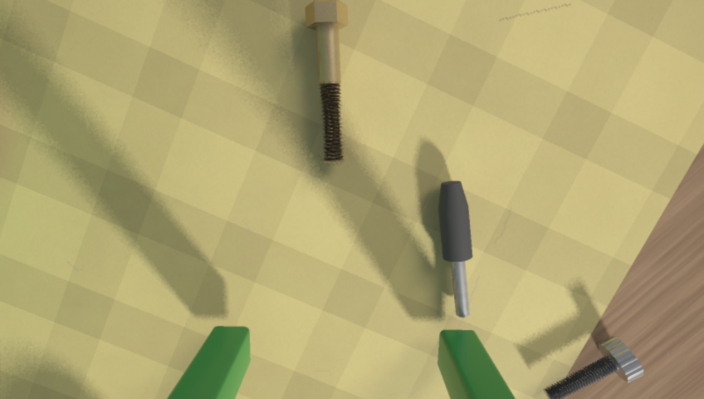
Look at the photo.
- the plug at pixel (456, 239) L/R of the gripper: right
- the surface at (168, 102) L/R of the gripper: left
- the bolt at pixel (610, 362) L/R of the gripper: right
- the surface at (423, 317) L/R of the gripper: right
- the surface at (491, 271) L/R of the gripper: right
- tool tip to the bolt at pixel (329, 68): 7.7 cm
